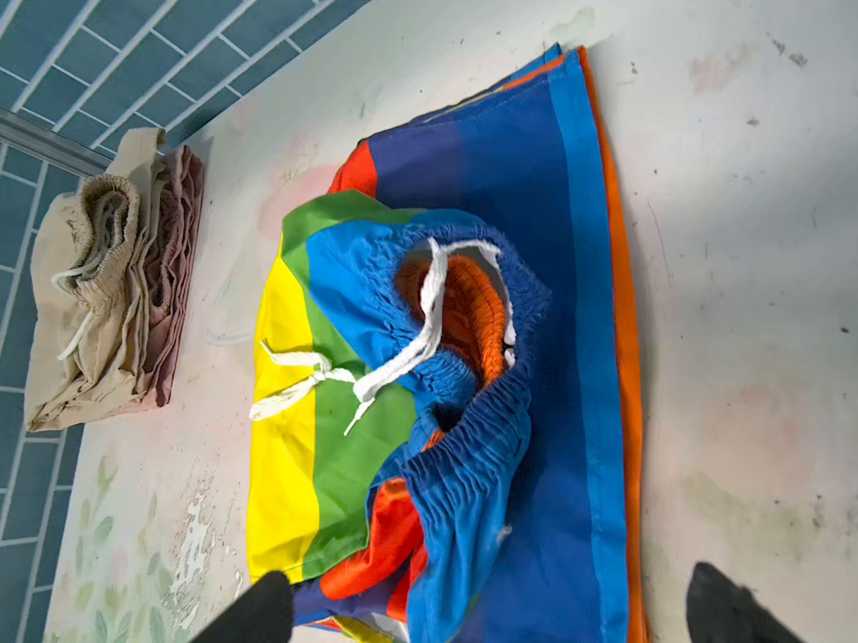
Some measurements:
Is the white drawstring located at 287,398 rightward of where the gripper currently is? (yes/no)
No
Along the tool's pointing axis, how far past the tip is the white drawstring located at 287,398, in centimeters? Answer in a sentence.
The approach depth from the fingertips to the white drawstring located at 287,398 is about 15.0 centimeters.
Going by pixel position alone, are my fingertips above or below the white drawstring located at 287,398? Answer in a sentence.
The fingertips appear below the white drawstring located at 287,398 in the 2D image.
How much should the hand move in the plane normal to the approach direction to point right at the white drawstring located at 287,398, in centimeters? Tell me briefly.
Move 11.7 centimeters to the left and 4.7 centimeters down.
